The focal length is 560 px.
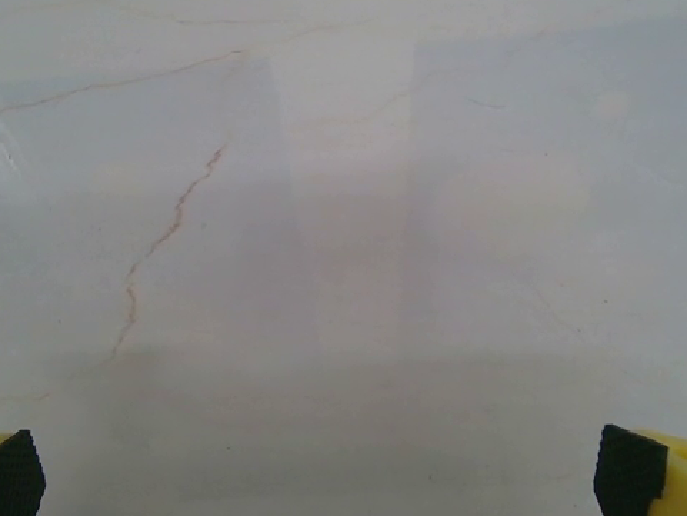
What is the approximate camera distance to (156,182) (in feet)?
0.70

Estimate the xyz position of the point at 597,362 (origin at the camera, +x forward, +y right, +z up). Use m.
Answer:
(0.160, 0.070, -0.029)

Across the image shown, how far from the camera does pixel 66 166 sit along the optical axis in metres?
0.22

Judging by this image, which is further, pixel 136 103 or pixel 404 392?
pixel 136 103

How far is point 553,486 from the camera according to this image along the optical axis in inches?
5.56

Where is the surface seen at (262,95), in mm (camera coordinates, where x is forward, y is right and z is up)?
(241, -35, 71)

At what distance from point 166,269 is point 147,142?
2.71 inches

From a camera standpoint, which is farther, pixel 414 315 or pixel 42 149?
pixel 42 149

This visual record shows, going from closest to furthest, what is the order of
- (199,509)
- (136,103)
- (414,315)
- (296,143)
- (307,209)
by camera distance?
(199,509)
(414,315)
(307,209)
(296,143)
(136,103)

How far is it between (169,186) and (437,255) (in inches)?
4.09

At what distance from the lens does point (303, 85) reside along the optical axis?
0.799 ft

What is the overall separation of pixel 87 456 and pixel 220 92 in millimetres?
159

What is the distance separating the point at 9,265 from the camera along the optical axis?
0.19 metres

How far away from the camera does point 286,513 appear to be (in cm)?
14.0

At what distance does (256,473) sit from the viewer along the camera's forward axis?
0.479ft

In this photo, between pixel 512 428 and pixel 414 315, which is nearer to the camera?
pixel 512 428

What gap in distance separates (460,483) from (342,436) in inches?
1.26

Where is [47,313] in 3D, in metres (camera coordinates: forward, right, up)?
(0.179, -0.098, -0.018)

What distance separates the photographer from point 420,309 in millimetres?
173

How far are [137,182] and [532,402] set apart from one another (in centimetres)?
15.9

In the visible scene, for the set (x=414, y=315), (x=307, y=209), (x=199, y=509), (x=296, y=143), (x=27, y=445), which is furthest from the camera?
(x=296, y=143)

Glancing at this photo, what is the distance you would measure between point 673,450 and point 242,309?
0.402 ft

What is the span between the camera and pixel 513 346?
0.16m
